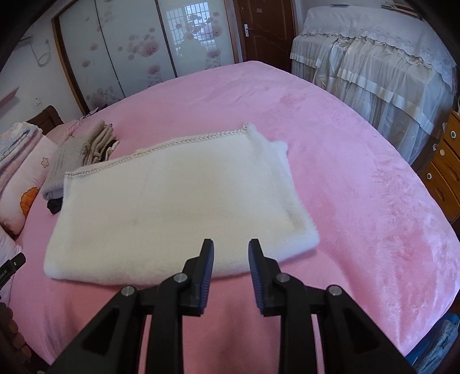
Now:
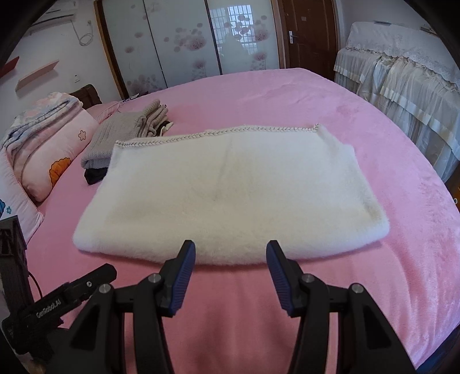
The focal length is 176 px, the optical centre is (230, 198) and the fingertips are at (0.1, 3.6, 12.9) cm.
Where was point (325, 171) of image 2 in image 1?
[246, 177]
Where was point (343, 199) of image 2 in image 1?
[263, 208]
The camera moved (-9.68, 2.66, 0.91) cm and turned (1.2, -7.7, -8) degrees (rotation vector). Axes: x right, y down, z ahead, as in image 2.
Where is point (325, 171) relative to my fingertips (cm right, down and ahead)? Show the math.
In image 1: (246, 177)
Lens distortion: too large to triangulate
Depth ≈ 27.9 cm
Right of the camera ≈ 16.9 cm
Down from the camera ≈ -4.9 cm
Offset = (right, down, depth) - fingertips = (16.9, -4.9, 27.9) - (0.1, 3.6, 12.9) = (16.8, -8.5, 15.0) cm
Between the fingers? no
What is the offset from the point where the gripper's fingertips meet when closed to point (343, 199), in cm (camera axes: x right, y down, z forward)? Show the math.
In image 1: (263, 208)
Lens distortion: too large to triangulate
Depth ≈ 23.6 cm
Right of the camera ≈ 17.8 cm
Down from the camera ≈ 0.2 cm
Offset = (right, down, depth) - fingertips = (17.8, 0.2, 23.6) - (0.1, 3.6, 12.9) = (17.7, -3.4, 10.7) cm
Between the fingers? no
